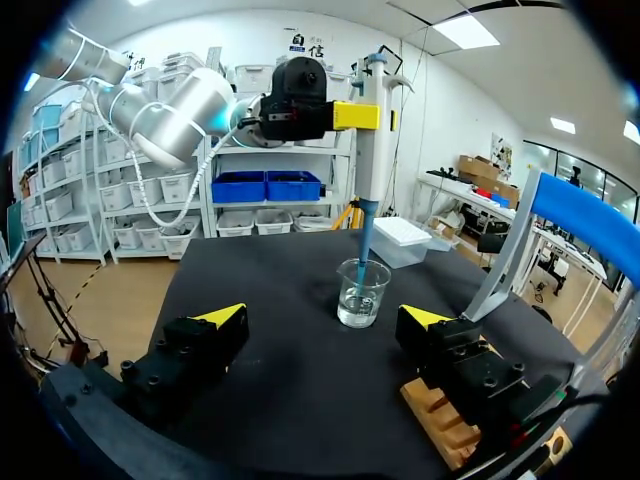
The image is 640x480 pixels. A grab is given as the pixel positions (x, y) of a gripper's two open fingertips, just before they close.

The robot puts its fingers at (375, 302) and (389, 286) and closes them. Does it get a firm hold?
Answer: No

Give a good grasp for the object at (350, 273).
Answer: [[353, 227], [378, 237]]

